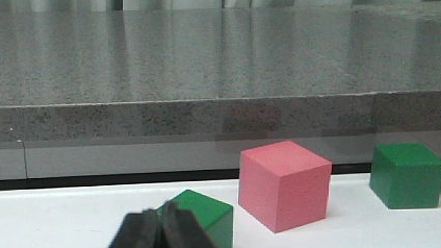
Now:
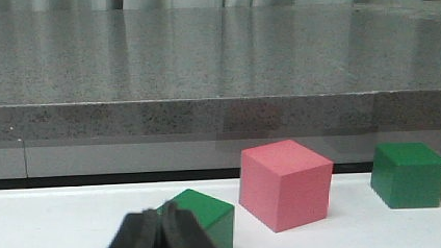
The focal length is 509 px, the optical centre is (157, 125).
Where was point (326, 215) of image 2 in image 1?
[325, 215]
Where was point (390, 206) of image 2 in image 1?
[389, 207]
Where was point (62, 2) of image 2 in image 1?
[62, 3]
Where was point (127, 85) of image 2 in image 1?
[126, 87]
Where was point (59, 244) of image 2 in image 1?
[59, 245]
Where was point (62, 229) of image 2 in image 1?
[62, 230]
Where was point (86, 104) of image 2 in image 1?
[86, 105]
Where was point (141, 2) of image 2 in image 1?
[141, 3]
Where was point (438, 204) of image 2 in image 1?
[437, 205]
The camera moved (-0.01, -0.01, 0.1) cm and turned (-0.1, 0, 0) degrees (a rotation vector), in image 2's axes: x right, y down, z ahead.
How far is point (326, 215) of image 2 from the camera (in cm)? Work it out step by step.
Same point in image 1: (325, 215)
Lens distortion: small
With the camera's turn undone = (325, 215) rotated by (0.1, 0, 0) degrees = (325, 214)
Parallax in x = 325 − 326 = -1 px, too small to triangulate
Estimated depth ≈ 48.8 cm
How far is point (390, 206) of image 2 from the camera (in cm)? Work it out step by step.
Same point in image 1: (389, 207)
Lens distortion: small
With the camera's turn undone = (389, 207) rotated by (0.1, 0, 0) degrees = (389, 206)
Parallax in x = 389 − 390 = -1 px, too small to triangulate
Estimated depth ≈ 50.4 cm
